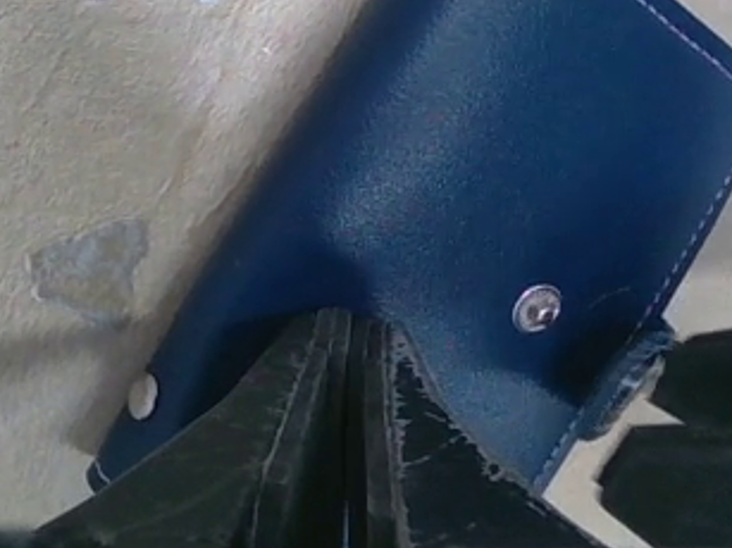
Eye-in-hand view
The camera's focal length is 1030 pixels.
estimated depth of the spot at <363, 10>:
5.7 inches
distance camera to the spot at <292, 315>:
5.9 inches
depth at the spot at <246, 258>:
5.8 inches
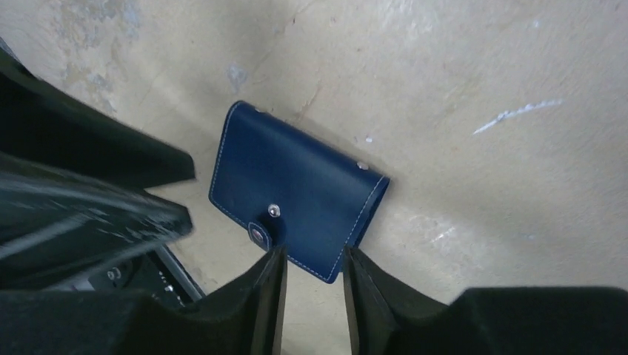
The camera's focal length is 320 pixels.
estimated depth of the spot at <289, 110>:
7.8 inches
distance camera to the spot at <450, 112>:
6.1 inches
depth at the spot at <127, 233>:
4.9 inches
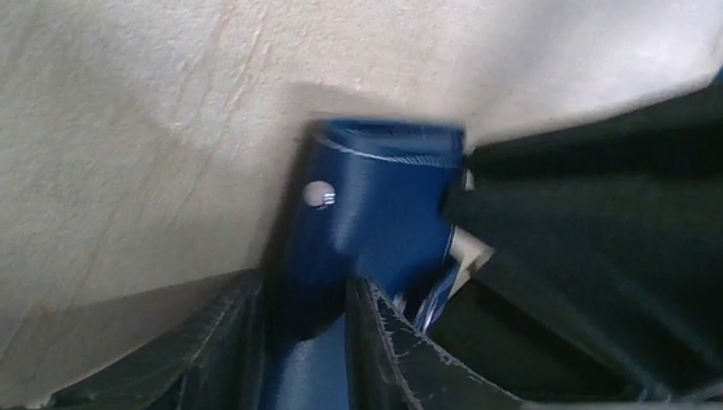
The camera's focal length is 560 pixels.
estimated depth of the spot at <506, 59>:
7.4 inches
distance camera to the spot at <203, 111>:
4.6 inches
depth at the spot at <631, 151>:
5.8 inches
